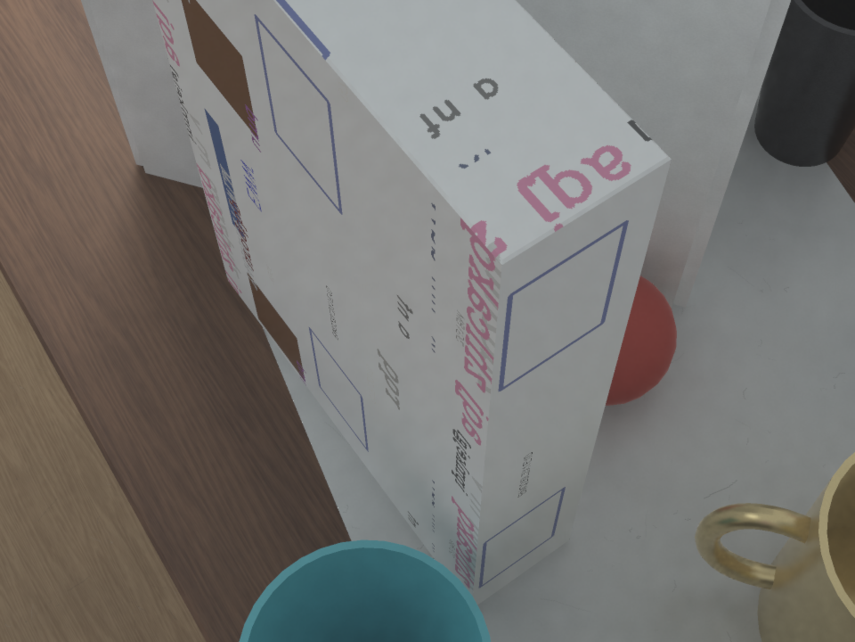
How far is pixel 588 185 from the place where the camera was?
0.324m

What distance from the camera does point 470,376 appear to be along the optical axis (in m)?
0.384

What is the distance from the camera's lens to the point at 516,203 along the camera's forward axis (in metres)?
0.321

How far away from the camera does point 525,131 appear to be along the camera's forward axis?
0.332 m

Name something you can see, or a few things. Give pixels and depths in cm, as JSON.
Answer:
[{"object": "mug", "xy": [802, 565], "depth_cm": 49.4}]

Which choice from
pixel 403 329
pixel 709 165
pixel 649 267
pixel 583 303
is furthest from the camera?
pixel 649 267

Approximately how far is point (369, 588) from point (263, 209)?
152mm

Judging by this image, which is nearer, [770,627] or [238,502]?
[770,627]

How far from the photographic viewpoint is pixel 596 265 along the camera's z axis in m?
0.351

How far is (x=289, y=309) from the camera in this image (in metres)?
0.553

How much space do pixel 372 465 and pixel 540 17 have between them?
0.209m

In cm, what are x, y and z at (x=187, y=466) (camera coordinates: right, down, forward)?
(-10.8, 6.6, 59.6)

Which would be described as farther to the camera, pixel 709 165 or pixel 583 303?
pixel 709 165

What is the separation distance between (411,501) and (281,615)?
81 mm

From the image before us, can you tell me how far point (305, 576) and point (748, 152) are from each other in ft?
1.096

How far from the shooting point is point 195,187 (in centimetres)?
66.9

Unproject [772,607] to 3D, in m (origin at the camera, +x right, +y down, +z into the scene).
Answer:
(0.140, 0.116, 0.537)

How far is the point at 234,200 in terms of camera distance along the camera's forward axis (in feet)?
1.740
